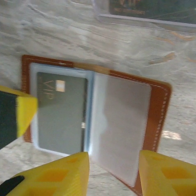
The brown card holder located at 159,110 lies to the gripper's right.
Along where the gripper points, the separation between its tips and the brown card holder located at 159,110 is 57 mm.
